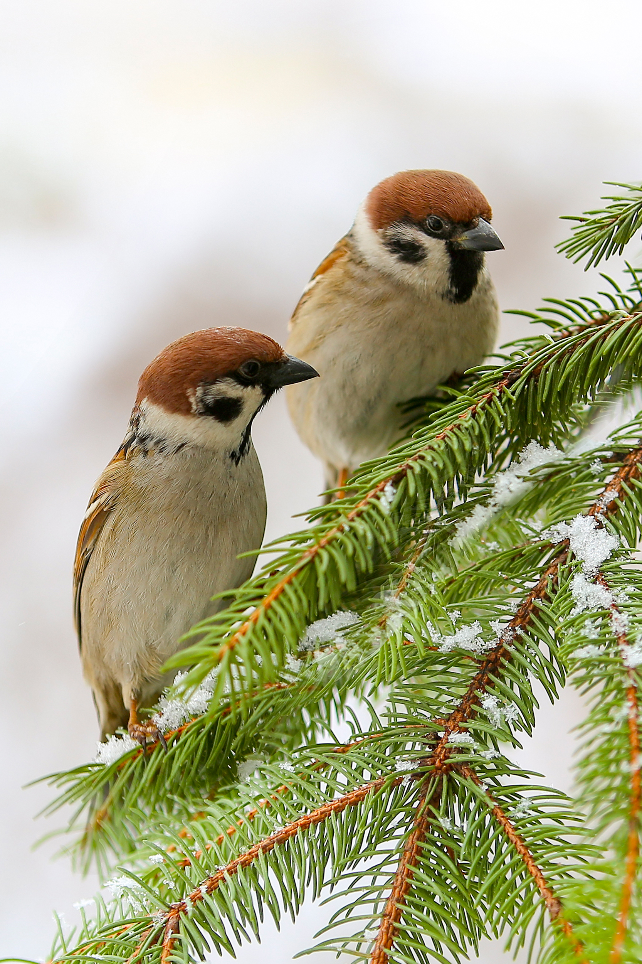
**How far away from the viewer does the perched sparrow seen at column 173, row 513 sit?**
24.6 cm

**Find the distance between the point at column 545, row 405 and the perched sparrow seen at column 173, row 513.**
8.3 cm

**The point at column 545, row 405 and the point at column 465, row 297: which one is nearer to the camera?**
The point at column 545, row 405

**Work out how far the point at column 530, row 816 is from the camera's viewpoint.**
17.3 cm

**How far from the point at column 333, row 359 is the point at column 465, row 297?**
3.7 cm

**Find the depth of the point at column 333, row 359.**
29.0 cm

